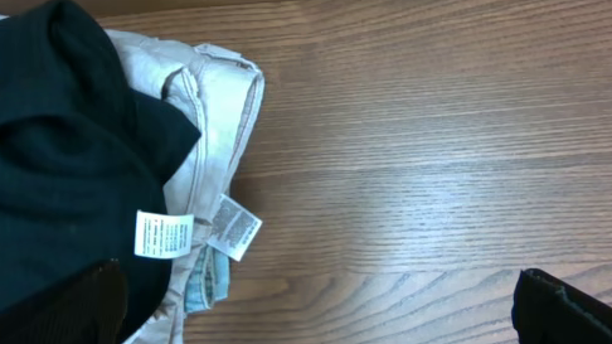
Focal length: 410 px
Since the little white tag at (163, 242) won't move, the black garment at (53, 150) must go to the right in the image to meet it.
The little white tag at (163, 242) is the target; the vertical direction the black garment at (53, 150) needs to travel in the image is down.
